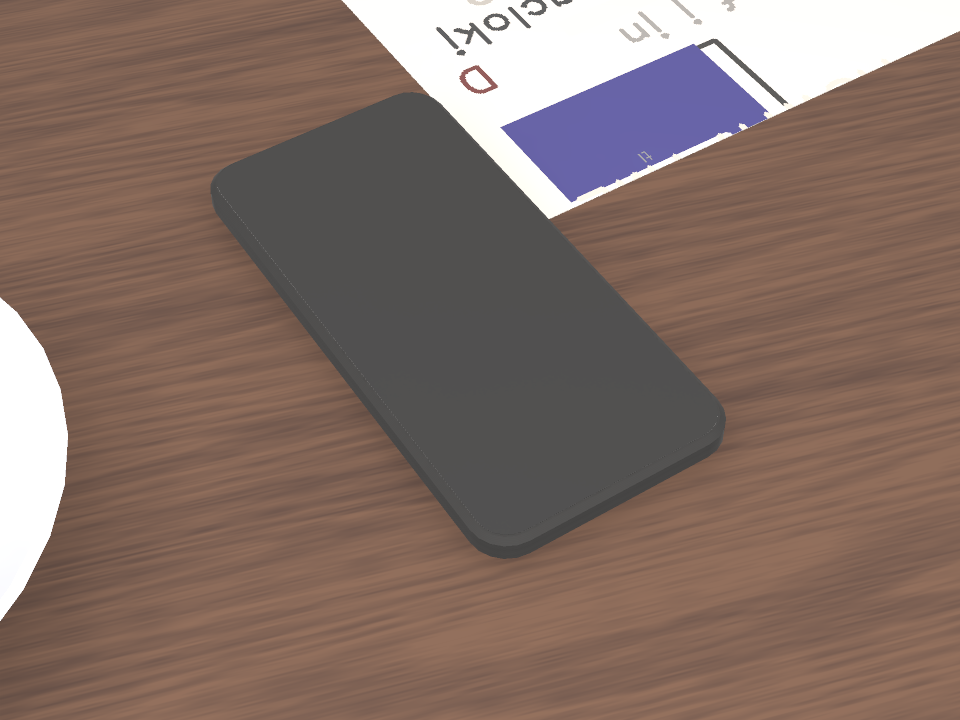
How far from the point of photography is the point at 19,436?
41.1 cm

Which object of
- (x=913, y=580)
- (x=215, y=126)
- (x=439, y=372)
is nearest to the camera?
(x=913, y=580)

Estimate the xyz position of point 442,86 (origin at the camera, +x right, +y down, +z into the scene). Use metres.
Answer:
(-0.011, -0.078, 0.516)

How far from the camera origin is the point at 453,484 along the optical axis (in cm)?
41.5

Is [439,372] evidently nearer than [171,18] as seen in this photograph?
Yes

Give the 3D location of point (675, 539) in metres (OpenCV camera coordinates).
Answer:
(0.045, 0.041, 0.415)

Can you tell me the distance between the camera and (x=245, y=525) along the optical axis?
16.44 inches

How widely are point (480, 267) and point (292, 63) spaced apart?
105mm

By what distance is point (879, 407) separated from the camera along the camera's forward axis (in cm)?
44.0

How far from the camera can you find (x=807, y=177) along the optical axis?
49.2cm

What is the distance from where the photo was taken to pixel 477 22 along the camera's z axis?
53.4cm

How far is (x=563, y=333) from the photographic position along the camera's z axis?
444 mm

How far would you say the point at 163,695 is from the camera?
0.389 metres

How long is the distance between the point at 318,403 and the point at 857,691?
14.5 cm

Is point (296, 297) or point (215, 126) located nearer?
point (296, 297)

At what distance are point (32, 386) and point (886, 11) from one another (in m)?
0.277

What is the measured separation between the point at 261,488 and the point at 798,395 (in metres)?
0.132

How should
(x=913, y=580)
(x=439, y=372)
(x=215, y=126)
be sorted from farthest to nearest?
(x=215, y=126) > (x=439, y=372) > (x=913, y=580)

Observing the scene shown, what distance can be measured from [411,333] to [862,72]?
0.166 metres

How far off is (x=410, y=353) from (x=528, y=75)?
11.6 cm

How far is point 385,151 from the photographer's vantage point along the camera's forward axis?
1.597 feet

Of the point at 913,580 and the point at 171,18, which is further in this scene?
the point at 171,18

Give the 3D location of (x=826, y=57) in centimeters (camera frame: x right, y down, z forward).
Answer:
(10.0, -8.8, 52.4)
